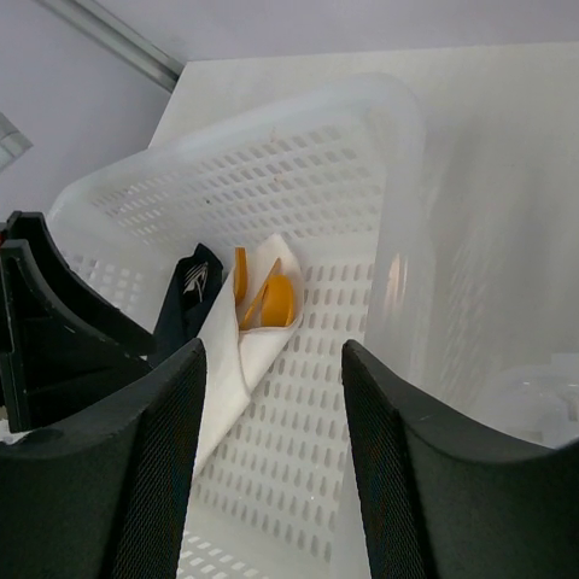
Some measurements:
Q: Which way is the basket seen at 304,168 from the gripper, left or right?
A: right
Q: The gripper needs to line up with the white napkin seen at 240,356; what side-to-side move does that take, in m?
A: left 0.024
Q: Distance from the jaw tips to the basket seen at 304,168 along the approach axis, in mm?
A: 140
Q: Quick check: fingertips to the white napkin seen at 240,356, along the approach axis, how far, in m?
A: 0.084
